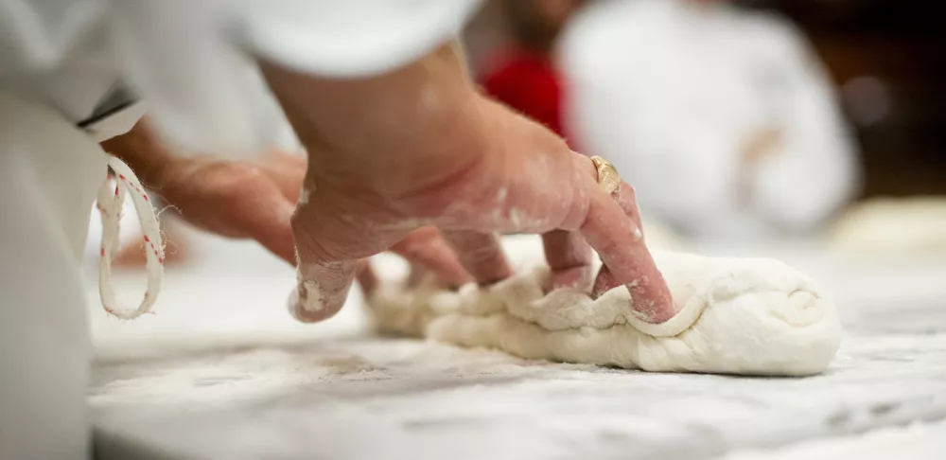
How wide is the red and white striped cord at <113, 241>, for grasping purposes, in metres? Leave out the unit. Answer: 0.031
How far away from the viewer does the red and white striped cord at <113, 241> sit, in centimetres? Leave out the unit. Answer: 70.2
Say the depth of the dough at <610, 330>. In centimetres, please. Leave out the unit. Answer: 69.1
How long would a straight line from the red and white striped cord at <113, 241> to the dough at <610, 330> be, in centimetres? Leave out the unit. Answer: 27.8
